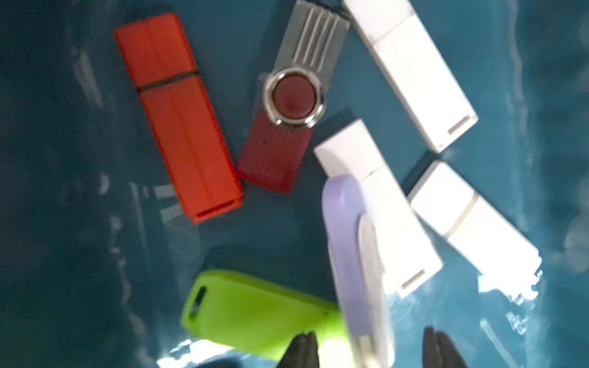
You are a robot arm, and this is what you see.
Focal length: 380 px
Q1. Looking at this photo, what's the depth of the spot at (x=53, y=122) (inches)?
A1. Depth: 4.5 inches.

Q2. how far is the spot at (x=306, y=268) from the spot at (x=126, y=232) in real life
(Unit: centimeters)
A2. Approximately 5.3 centimeters.

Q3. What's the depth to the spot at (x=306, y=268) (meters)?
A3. Somewhere near 0.129 meters.

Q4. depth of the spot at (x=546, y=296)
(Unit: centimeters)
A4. 12.9 centimeters.

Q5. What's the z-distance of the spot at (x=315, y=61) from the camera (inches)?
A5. It's 4.3 inches away.

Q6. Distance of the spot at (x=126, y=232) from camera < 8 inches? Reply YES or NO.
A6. YES

